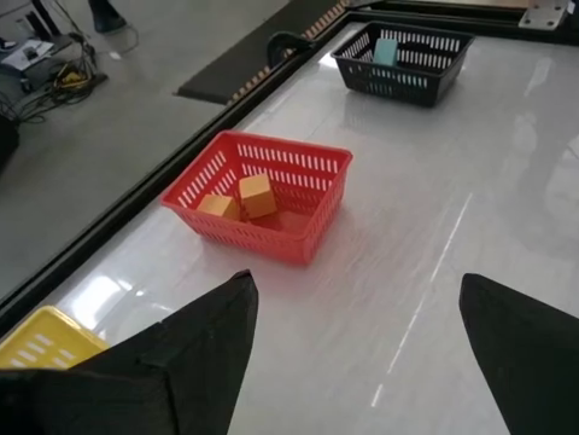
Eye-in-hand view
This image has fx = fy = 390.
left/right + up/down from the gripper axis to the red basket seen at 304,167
1.3 inches to the left, 1.1 inches down
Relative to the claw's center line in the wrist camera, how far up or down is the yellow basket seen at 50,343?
5.2 inches down
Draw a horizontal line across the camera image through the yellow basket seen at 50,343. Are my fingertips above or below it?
above
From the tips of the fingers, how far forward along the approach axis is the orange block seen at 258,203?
about 10.8 inches
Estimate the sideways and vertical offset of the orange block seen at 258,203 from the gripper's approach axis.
3.1 inches to the left, 2.4 inches down
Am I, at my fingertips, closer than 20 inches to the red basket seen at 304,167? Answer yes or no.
yes
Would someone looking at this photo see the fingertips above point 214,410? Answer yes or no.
yes
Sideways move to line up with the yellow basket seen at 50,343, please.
8.7 inches to the left
